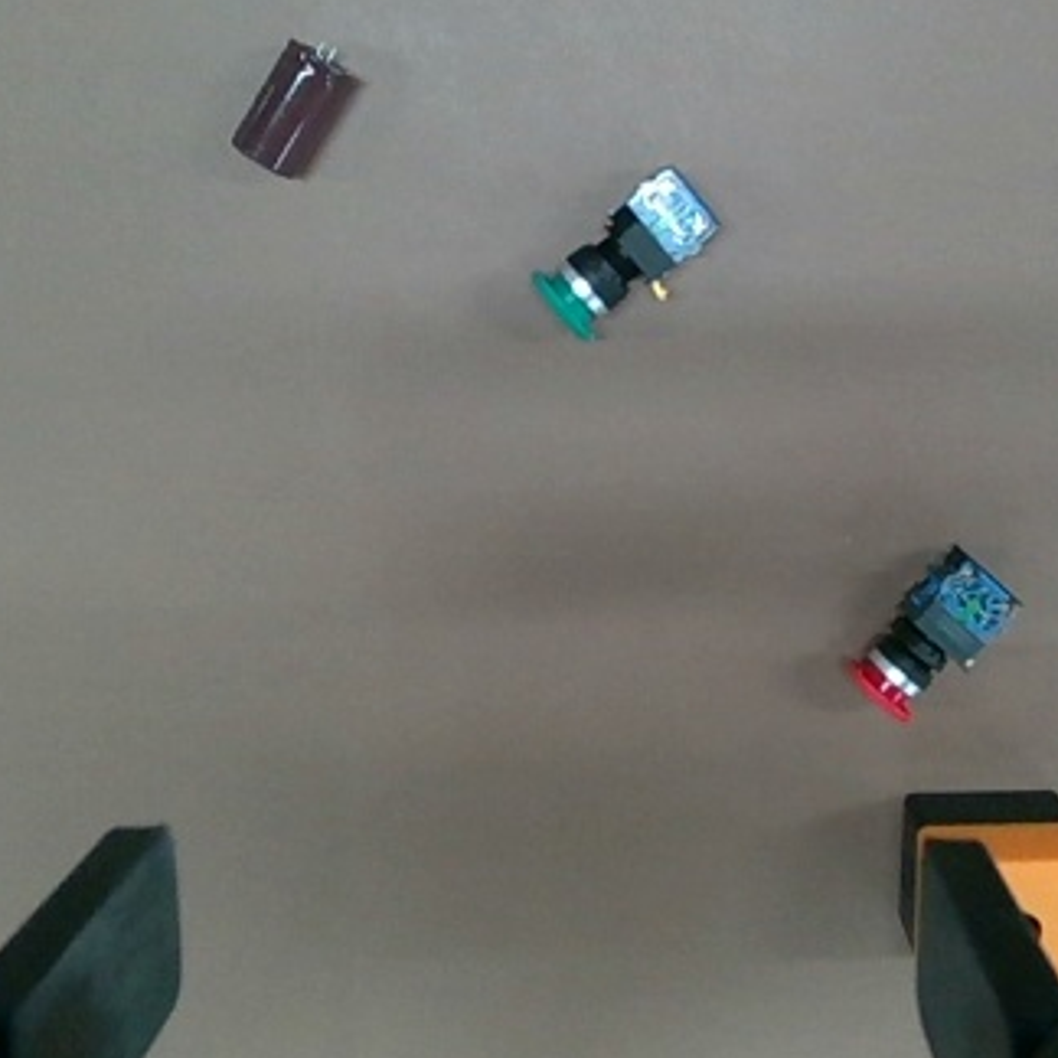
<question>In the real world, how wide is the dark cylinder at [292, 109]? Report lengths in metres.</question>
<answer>approx. 0.035m</answer>
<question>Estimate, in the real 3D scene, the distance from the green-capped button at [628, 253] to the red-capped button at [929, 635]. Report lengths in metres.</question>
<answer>approx. 0.217m</answer>
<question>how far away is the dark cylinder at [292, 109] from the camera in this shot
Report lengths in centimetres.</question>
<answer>approx. 52.0cm</answer>
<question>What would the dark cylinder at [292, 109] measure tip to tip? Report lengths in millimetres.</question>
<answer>approx. 55mm</answer>
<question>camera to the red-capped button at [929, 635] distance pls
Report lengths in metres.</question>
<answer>approx. 0.567m</answer>
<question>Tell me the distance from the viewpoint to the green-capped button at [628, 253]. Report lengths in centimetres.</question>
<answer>approx. 53.2cm</answer>
